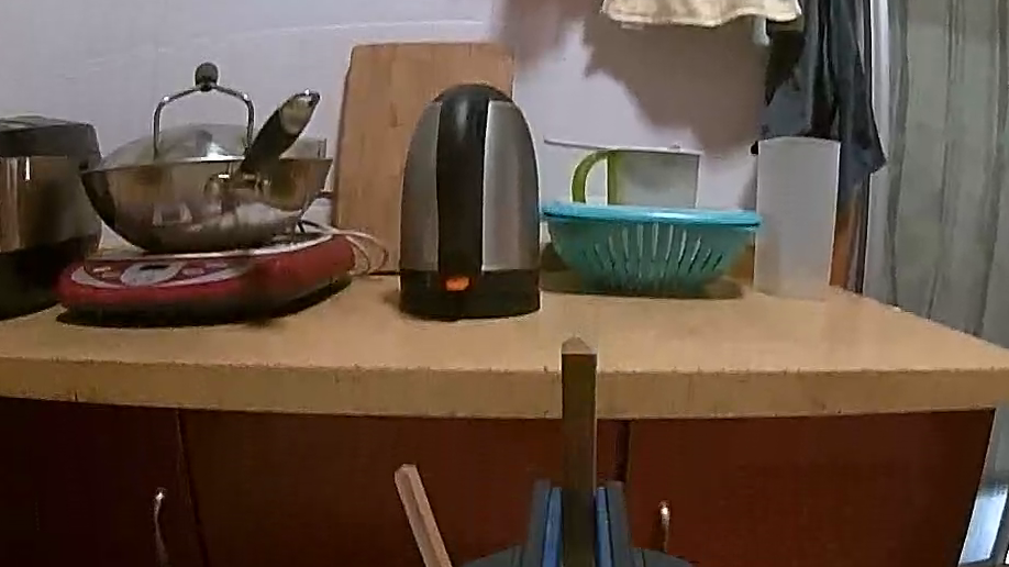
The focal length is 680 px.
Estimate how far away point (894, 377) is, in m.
0.52
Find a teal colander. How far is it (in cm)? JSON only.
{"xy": [650, 242], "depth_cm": 78.2}
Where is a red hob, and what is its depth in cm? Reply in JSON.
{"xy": [206, 286], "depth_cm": 57.4}
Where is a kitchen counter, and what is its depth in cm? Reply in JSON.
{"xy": [689, 352], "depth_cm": 55.7}
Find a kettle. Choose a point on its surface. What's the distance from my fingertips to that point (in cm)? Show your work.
Where the fingertips would meet: at (576, 512), depth ≈ 13.1 cm
Kettle: at (468, 200), depth ≈ 61.7 cm
Forward = object depth - fingertip depth = 61.7 - 13.1 = 48.6 cm
Right of the fingertips ≈ -10.1 cm
Down from the fingertips ≈ -16.1 cm
Distance = sqrt(forward^2 + right^2 + down^2) = sqrt(48.6^2 + (-10.1)^2 + (-16.1)^2) = 52.2 cm
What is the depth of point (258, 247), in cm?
68.3
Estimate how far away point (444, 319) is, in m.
0.65
